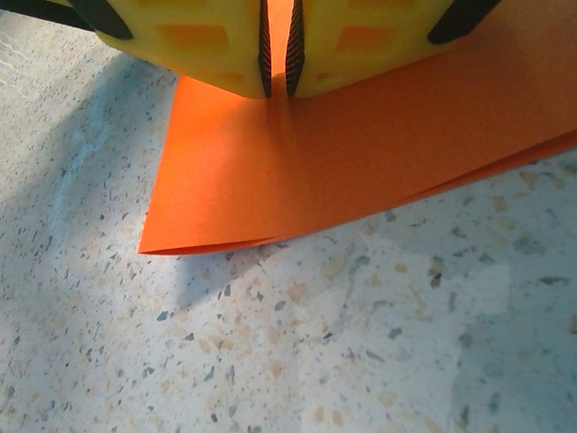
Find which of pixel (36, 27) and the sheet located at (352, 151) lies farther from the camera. pixel (36, 27)
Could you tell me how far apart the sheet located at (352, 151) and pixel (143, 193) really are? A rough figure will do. 7 cm
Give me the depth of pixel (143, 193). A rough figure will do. 12 cm
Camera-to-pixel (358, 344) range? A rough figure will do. 6 cm
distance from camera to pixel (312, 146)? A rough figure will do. 8 cm
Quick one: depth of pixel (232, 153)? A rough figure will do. 10 cm
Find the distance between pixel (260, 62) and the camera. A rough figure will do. 7 cm
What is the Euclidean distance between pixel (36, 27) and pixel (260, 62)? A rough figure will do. 30 cm
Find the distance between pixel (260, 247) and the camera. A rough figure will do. 8 cm
